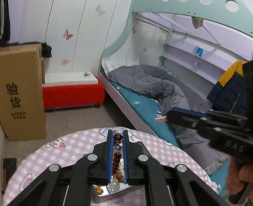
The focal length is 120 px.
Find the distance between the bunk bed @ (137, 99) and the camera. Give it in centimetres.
123.9 cm
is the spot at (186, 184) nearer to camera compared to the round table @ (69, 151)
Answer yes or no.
Yes
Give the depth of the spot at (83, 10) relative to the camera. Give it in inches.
44.6 in
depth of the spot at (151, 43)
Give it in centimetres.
191.9 cm
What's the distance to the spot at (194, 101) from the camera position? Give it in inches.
48.4 in
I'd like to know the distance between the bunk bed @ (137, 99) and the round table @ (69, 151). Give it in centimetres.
100.7 cm
